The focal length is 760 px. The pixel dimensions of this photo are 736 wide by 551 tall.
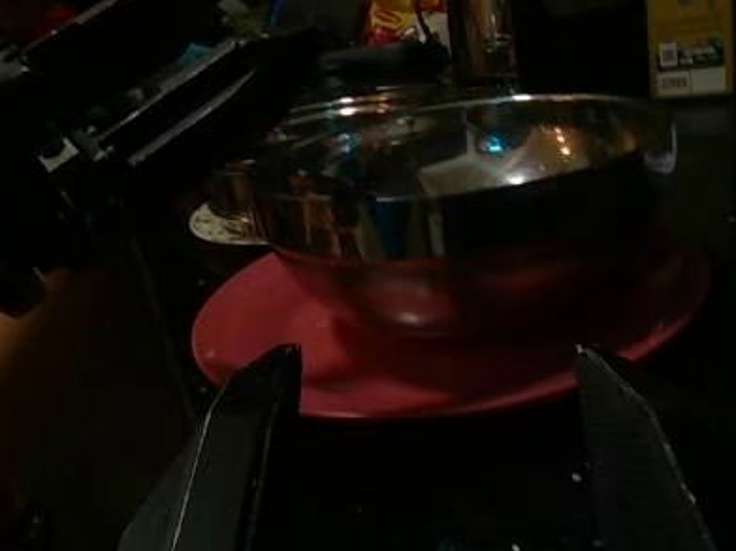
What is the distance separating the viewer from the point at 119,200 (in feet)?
0.629

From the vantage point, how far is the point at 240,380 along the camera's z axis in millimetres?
97

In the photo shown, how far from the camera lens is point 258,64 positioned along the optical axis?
199mm

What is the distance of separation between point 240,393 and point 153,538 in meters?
0.023

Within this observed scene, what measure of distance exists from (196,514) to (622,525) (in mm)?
49

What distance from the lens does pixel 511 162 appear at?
1.110 feet

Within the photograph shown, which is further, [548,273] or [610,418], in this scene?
[548,273]

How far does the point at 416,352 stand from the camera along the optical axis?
0.292 metres

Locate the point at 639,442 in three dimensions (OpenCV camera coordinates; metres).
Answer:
(0.032, 0.019, 0.088)

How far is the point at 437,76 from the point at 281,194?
595 millimetres

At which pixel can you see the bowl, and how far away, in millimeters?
[471,192], 232 millimeters

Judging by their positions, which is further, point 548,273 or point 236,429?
point 548,273

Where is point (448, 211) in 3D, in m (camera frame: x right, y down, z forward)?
(0.025, -0.020, 0.235)

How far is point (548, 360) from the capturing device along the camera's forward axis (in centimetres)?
26.2

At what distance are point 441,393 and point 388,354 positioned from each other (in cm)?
4.6

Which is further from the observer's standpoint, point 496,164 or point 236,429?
point 496,164

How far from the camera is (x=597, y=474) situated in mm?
101

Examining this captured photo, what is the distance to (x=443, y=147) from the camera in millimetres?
355
